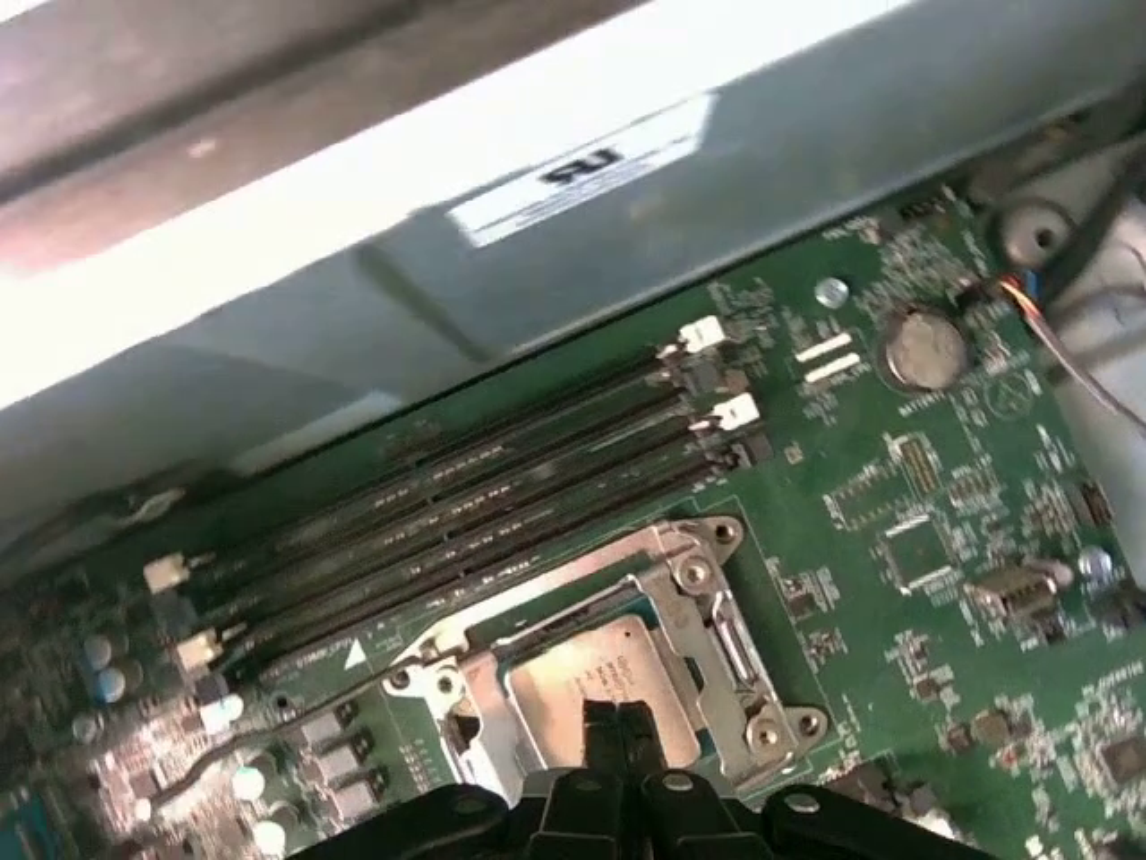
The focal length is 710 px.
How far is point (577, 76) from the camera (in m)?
0.061
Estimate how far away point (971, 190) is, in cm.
18.2
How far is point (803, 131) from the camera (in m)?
0.101
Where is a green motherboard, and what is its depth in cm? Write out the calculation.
Location: (833, 402)
Opposite edges: (158, 524), (1111, 524)
Apparent span = 1111 - 158 = 953 px
True span ≈ 25.3 cm
Distance = focal length × true span / apparent span = 710 × 25.3 / 953 = 18.8 cm
